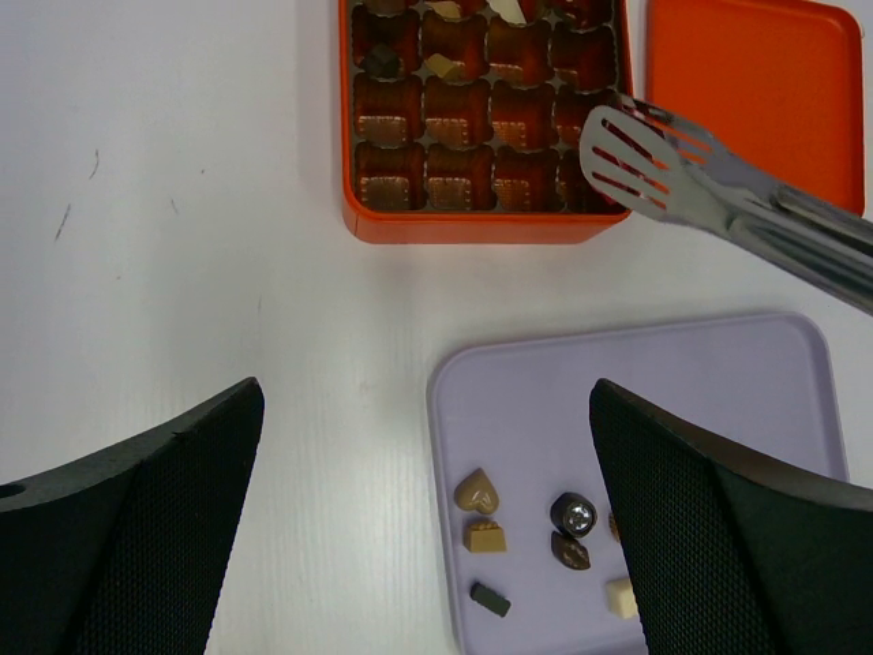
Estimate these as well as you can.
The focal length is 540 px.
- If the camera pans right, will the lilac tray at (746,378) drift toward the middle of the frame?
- yes
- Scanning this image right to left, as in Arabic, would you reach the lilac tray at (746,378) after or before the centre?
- before
